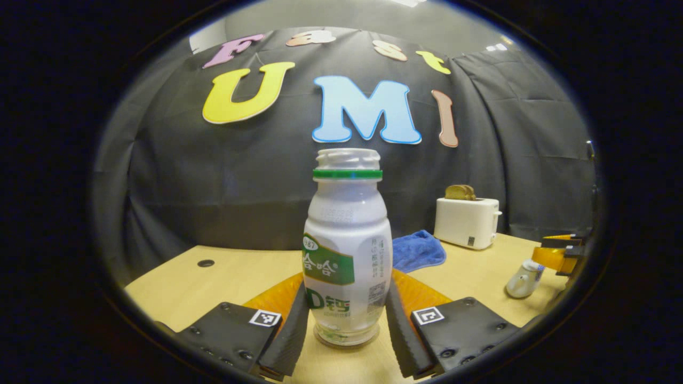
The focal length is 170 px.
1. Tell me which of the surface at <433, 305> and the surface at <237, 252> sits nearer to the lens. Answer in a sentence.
Weighing the surface at <433, 305> against the surface at <237, 252> for camera distance, the nearer is the surface at <433, 305>.
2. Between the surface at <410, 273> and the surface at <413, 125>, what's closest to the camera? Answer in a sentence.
Of the surface at <413, 125> and the surface at <410, 273>, the one nearer the lens is the surface at <410, 273>.
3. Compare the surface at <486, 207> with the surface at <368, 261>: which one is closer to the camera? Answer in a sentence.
Comparing the surface at <486, 207> with the surface at <368, 261>, the nearer to the camera is the surface at <368, 261>.
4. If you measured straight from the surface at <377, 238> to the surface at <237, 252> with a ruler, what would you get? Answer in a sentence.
The distance from the surface at <377, 238> to the surface at <237, 252> is 546 millimetres.
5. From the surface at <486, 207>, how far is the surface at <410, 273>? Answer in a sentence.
The Euclidean distance from the surface at <486, 207> to the surface at <410, 273> measures 307 millimetres.
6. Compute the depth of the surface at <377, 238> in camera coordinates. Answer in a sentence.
The depth at the surface at <377, 238> is 88 millimetres.
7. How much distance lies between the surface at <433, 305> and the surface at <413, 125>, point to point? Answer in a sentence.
distance from the surface at <433, 305> to the surface at <413, 125> is roughly 611 millimetres
